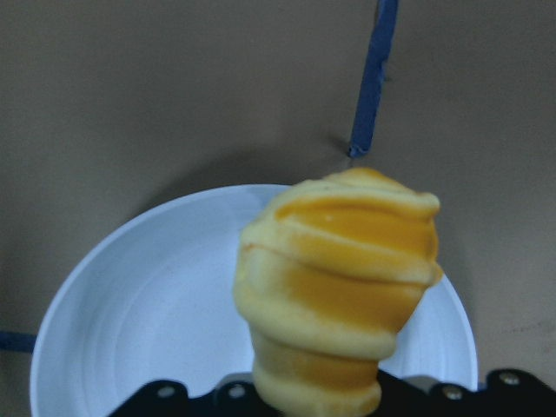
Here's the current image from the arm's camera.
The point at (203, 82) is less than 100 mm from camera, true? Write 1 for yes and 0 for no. 0
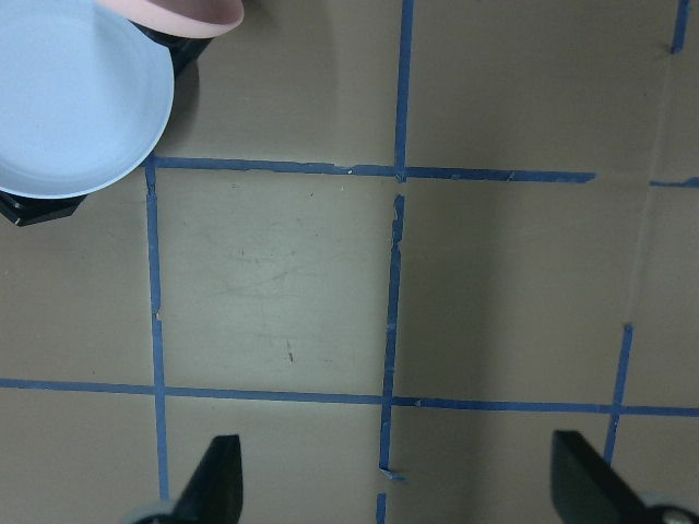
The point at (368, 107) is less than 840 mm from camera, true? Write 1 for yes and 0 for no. 1
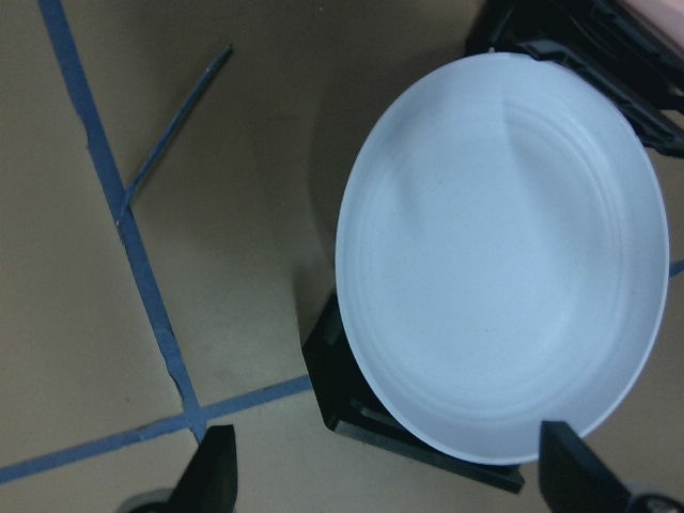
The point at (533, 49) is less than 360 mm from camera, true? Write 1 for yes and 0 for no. 1
